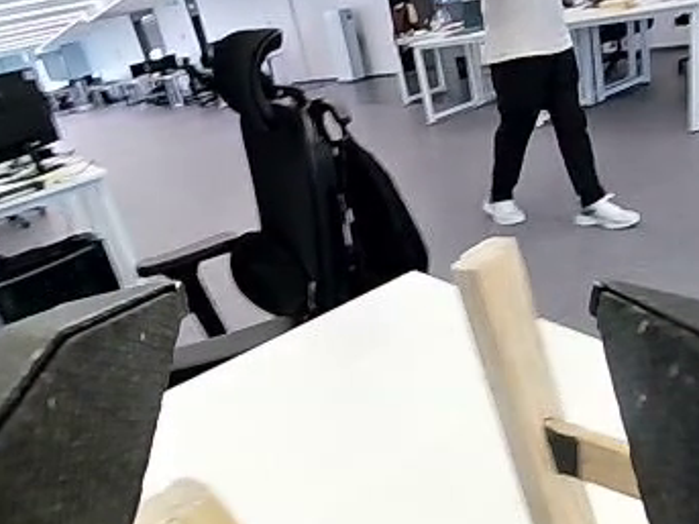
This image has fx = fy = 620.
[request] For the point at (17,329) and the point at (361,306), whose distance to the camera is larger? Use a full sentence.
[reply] Between the point at (17,329) and the point at (361,306), the greater distance from the camera belongs to the point at (361,306).
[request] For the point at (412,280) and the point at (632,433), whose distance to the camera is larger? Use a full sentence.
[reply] Between the point at (412,280) and the point at (632,433), the greater distance from the camera belongs to the point at (412,280).
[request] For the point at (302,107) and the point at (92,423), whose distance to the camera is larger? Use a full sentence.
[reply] Between the point at (302,107) and the point at (92,423), the greater distance from the camera belongs to the point at (302,107).
